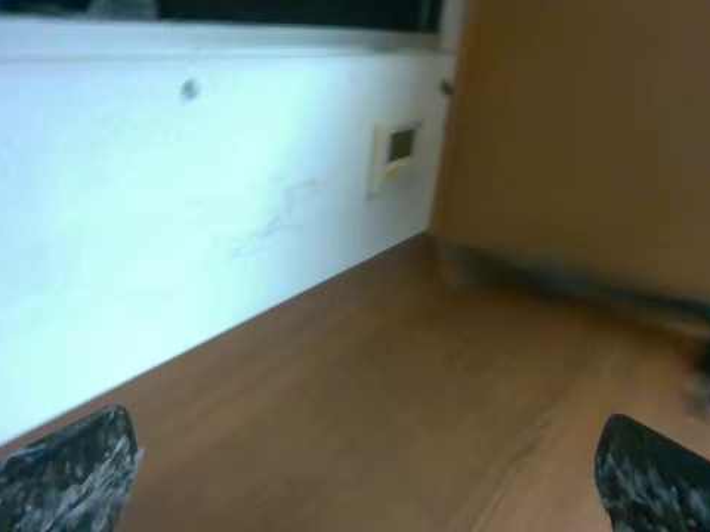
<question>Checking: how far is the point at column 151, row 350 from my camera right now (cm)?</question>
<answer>Around 60.8 cm.</answer>
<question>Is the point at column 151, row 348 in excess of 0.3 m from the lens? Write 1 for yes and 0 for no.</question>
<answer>1</answer>
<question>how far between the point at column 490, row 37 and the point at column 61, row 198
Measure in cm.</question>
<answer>Best guess: 74.6 cm.</answer>
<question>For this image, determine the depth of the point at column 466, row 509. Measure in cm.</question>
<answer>That's 47.5 cm.</answer>
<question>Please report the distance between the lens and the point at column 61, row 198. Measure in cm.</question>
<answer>I'd estimate 46.1 cm.</answer>
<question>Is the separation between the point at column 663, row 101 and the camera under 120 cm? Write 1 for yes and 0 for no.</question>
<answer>1</answer>
